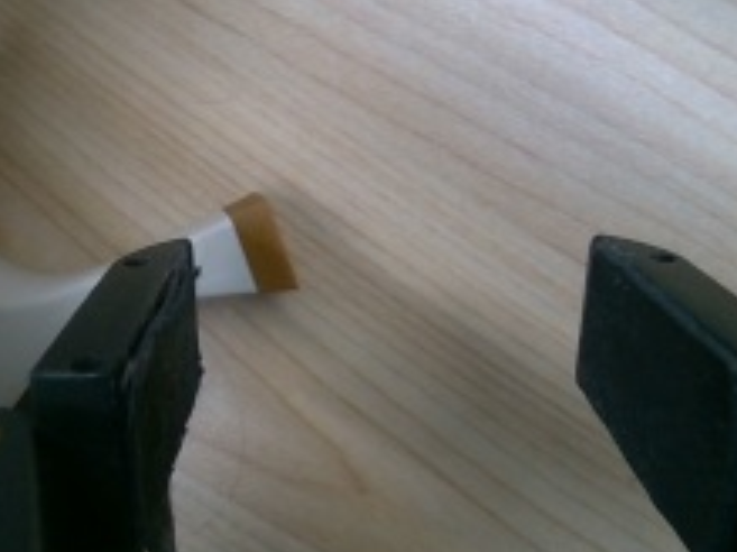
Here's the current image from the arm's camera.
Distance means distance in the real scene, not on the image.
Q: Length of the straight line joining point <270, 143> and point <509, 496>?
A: approximately 7.5 cm
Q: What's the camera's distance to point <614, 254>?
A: approximately 9.1 cm
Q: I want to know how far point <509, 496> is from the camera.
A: approximately 13.1 cm
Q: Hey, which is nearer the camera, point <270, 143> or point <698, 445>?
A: point <698, 445>
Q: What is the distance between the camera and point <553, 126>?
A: approximately 13.0 cm
